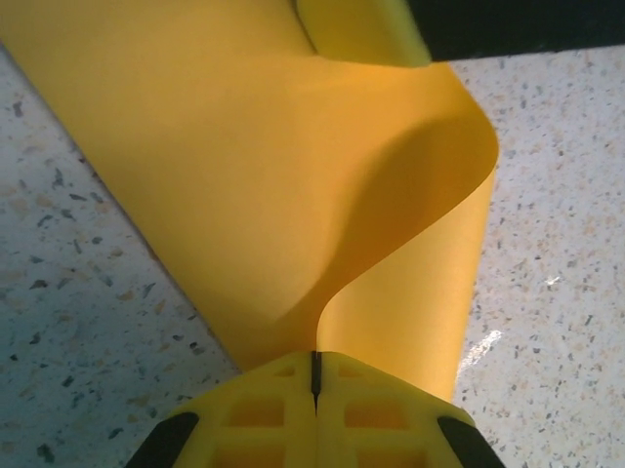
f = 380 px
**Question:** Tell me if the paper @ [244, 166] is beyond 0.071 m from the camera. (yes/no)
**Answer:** Yes

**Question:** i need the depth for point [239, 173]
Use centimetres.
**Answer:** The depth is 9.0 cm.

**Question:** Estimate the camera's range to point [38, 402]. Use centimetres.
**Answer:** It's 7.7 cm away.

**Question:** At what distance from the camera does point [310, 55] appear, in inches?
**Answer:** Depth: 3.7 in.

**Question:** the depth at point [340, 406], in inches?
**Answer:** It's about 2.6 in away.

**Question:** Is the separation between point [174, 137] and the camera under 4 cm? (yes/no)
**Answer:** No

